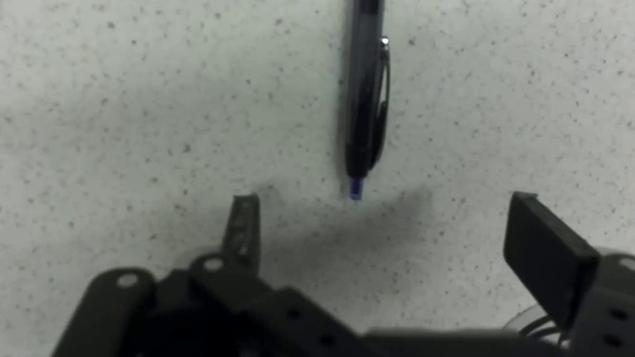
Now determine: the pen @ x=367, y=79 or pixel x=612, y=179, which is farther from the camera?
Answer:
pixel x=612, y=179
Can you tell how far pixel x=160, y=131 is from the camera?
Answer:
about 6.8 inches
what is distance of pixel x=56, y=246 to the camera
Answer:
about 7.1 inches
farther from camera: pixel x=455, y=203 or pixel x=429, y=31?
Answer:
pixel x=455, y=203
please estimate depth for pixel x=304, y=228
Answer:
about 8.0 inches
